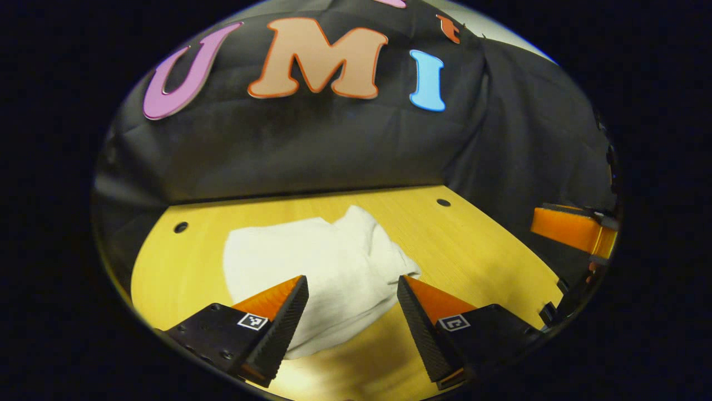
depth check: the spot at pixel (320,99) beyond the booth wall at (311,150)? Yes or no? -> no
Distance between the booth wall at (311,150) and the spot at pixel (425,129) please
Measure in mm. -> roughly 367 millimeters
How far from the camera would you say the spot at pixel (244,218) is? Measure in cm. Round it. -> roughly 40 centimeters
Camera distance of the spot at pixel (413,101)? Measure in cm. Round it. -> roughly 42 centimeters
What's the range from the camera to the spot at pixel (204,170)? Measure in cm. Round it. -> roughly 33 centimeters
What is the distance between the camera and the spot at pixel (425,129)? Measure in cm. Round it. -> roughly 50 centimeters
